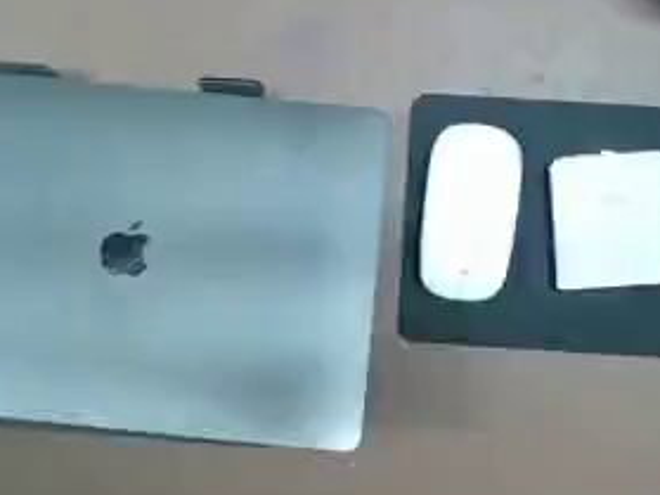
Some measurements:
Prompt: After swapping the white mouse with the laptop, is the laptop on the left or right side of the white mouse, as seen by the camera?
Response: right

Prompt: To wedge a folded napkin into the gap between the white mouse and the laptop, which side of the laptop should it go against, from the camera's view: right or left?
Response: right

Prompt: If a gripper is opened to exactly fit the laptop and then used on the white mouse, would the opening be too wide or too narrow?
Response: too wide

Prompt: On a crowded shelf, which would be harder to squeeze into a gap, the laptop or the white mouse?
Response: the laptop

